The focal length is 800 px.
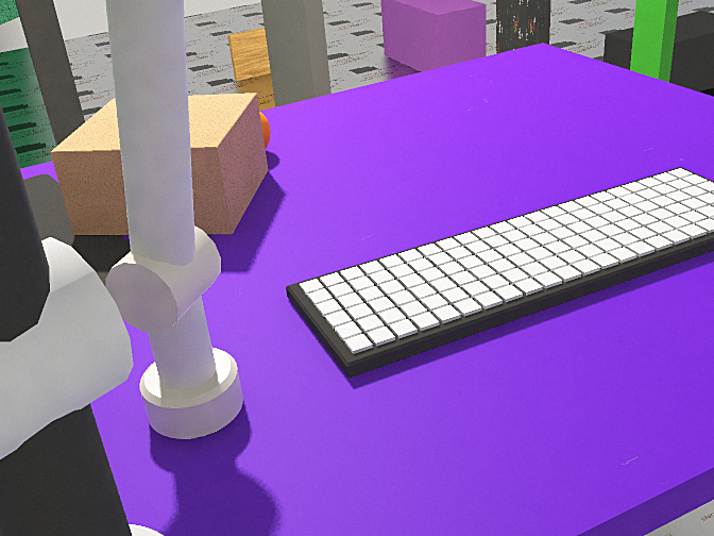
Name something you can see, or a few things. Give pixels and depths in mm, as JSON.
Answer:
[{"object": "keyboard", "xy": [522, 266], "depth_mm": 683}]

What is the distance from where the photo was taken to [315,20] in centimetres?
272.2

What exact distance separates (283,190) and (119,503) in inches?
21.63

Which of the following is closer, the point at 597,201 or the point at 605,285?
the point at 605,285

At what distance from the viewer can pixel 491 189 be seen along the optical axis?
850 millimetres

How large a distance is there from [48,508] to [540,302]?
41.7cm

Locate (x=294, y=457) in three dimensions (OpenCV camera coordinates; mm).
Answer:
(-41, 124, 527)

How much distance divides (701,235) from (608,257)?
9.4cm

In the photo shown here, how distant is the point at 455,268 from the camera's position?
684 millimetres

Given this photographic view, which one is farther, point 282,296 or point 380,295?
point 282,296

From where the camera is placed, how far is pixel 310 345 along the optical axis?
24.98 inches

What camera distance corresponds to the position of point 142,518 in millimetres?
492

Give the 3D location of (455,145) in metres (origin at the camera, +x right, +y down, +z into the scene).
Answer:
(0.117, -0.147, 0.963)

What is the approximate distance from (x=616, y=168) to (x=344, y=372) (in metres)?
0.438

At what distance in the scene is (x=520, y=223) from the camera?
2.440ft

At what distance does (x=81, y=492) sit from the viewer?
348 millimetres

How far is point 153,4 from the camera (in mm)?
406

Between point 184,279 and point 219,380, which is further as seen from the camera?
point 219,380
